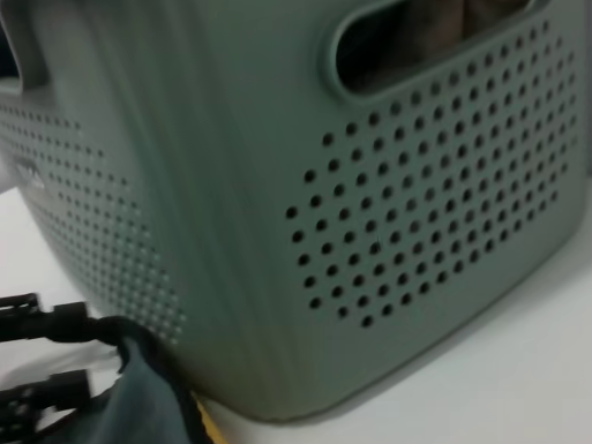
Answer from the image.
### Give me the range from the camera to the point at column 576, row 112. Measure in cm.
Its depth is about 34.9 cm.

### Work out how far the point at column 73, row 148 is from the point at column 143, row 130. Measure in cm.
About 6.2 cm.

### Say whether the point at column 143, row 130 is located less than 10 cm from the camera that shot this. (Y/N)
N

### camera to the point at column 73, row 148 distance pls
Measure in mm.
Estimated at 290 mm.

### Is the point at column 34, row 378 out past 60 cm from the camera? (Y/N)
N

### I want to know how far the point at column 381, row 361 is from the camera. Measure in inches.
I'd estimate 12.4 in.

